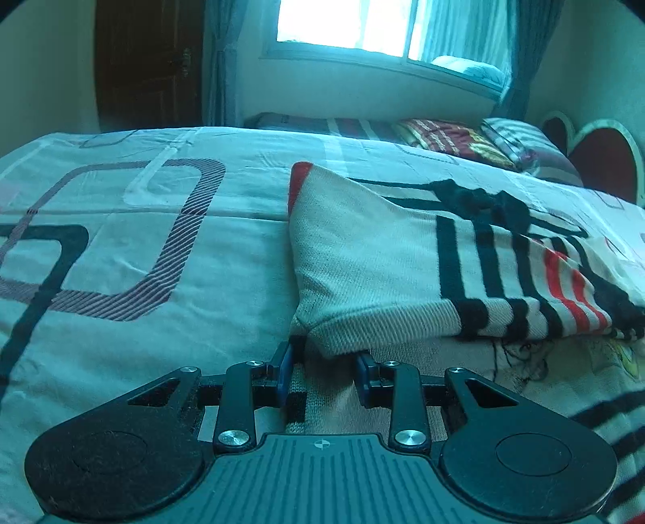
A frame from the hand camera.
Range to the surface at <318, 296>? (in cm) I'd say 15.0 centimeters.
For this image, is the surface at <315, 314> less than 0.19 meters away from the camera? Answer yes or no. yes
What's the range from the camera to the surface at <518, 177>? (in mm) Somewhere near 459 millimeters.
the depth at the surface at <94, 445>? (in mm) Approximately 47 millimeters.
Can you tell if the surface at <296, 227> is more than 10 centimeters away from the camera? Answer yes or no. yes
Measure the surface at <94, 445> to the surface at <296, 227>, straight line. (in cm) It's about 16.5 centimeters.
